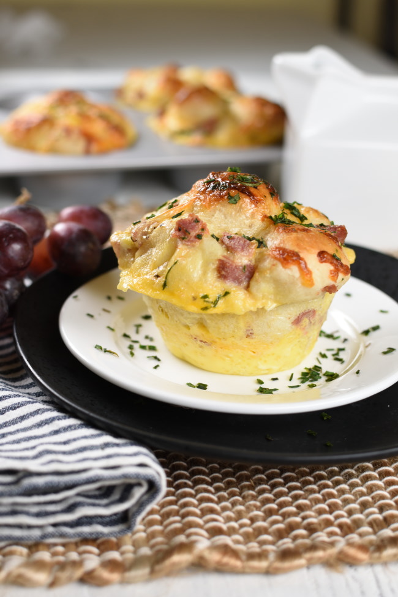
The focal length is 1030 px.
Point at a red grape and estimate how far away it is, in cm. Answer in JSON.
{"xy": [74, 248], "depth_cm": 41.6}
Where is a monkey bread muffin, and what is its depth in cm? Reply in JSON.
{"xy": [236, 274], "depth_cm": 35.1}
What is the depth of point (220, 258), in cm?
35.4
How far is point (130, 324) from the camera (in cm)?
39.9
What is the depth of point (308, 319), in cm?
36.9
